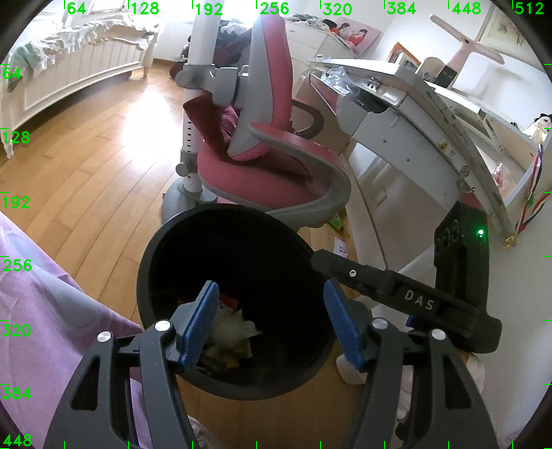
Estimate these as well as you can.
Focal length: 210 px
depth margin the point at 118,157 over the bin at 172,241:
60.0 centimetres
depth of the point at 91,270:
52.7 centimetres
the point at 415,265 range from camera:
44.3 centimetres
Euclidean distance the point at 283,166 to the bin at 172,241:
35.3 centimetres
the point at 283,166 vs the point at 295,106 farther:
The point at 295,106
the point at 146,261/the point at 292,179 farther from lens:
The point at 292,179
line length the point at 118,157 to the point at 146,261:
103.4 centimetres
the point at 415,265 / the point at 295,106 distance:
75.6 centimetres
